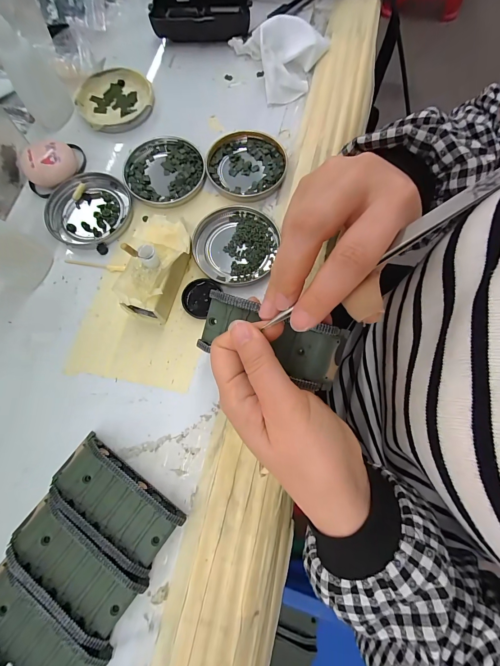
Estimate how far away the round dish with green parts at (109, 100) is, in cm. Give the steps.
Edge pixels: (74, 100), (154, 100)
Real span ≈ 8.6 cm
Span in the image = 154 - 74 = 80 px
Focal length ≈ 290 px
Depth = focal length * real span / span in the image = 290 * 8.6 / 80 = 31.2 cm
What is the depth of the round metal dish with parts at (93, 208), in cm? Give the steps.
Edge pixels: (43, 213), (132, 213)
Real span ≈ 8.5 cm
Span in the image = 132 - 43 = 89 px
Depth = focal length * real span / span in the image = 290 * 8.5 / 89 = 27.7 cm
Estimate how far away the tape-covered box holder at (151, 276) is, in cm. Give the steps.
Edge pixels: (166, 218), (133, 314)
Real span ≈ 8.4 cm
Span in the image = sqrt((166 - 133)^2 + (314 - 218)^2) = 102 px
Depth = focal length * real span / span in the image = 290 * 8.4 / 102 = 23.9 cm
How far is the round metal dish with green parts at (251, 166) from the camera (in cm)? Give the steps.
Edge pixels: (205, 165), (287, 165)
Real span ≈ 8.1 cm
Span in the image = 287 - 205 = 82 px
Depth = focal length * real span / span in the image = 290 * 8.1 / 82 = 28.6 cm
